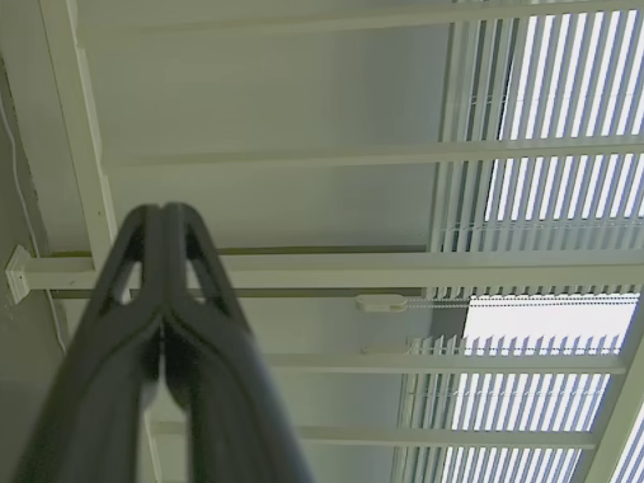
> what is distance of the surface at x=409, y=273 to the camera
Around 1019 millimeters.
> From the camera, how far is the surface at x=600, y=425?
Roughly 1275 millimeters.
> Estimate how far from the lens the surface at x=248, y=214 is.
I'd say 1154 millimeters.
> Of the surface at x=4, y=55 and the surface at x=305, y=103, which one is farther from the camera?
The surface at x=305, y=103 is more distant.
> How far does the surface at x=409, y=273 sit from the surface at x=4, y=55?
Around 747 millimeters.
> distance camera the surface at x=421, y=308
It's 1169 millimeters away.
